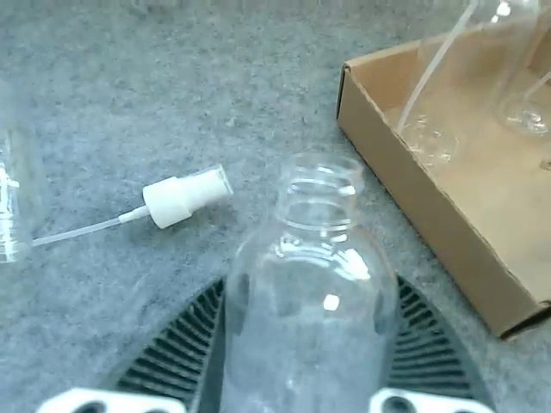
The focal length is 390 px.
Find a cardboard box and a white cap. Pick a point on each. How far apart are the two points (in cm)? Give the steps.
Cardboard box: at (480, 214), depth: about 20.3 cm
White cap: at (173, 198), depth: about 18.9 cm
Gap in the image plane: about 15.7 cm
Depth gap = 20.3 - 18.9 = 1.4 cm
Straight-line distance = sqrt(gap in the image plane^2 + depth gap^2) = sqrt(15.7^2 + 1.4^2) = 15.8 cm
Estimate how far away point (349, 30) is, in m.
0.307
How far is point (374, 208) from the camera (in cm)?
20.8
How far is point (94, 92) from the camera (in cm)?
26.7
